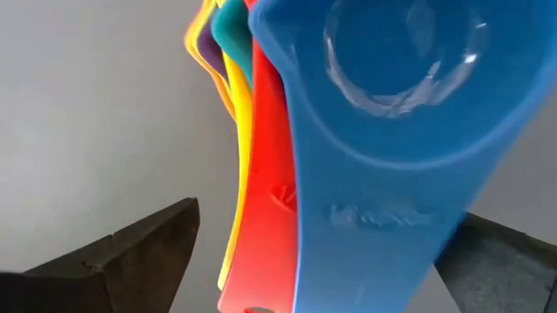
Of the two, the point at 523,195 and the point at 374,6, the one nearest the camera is the point at 374,6.
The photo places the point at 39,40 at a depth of 138mm.
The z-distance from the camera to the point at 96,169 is 161mm.
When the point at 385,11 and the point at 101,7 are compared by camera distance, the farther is the point at 101,7.
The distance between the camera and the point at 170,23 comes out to 133mm.
